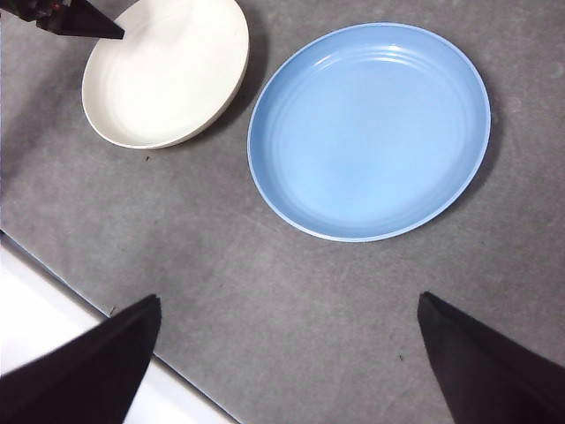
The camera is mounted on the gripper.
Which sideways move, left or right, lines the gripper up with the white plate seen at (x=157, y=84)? Left.
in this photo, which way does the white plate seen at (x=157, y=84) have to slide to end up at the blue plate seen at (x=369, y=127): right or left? Right.
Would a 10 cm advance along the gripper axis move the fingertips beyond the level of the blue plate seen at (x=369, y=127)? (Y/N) N.
